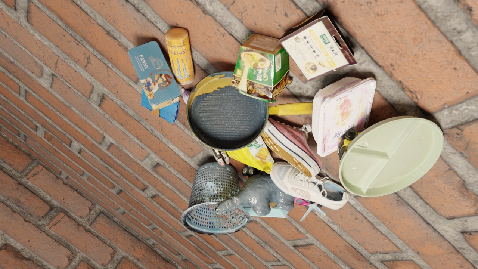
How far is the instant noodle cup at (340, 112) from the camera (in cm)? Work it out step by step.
Edges: (335, 81), (334, 151)
Real span ≈ 15.1 cm
Span in the image = √((335 - 334)² + (151 - 81)²) = 70 px
Focal length ≈ 340 px
Depth = focal length × real span / span in the image = 340 × 15.1 / 70 = 73.3 cm
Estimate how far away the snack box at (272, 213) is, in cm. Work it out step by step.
Edges: (244, 209), (288, 211)
Real span ≈ 15.8 cm
Span in the image = √((288 - 244)² + (211 - 209)²) = 44 px
Depth = focal length × real span / span in the image = 340 × 15.8 / 44 = 122.1 cm
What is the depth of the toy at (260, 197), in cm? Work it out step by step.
Edges: (220, 203), (294, 206)
Real span ≈ 23.1 cm
Span in the image = √((294 - 220)² + (206 - 203)²) = 74 px
Depth = focal length × real span / span in the image = 340 × 23.1 / 74 = 106.1 cm
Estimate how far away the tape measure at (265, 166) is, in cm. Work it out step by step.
Edges: (273, 159), (267, 173)
Real span ≈ 4.7 cm
Span in the image = √((273 - 267)² + (173 - 159)²) = 15 px
Depth = focal length × real span / span in the image = 340 × 4.7 / 15 = 106.5 cm
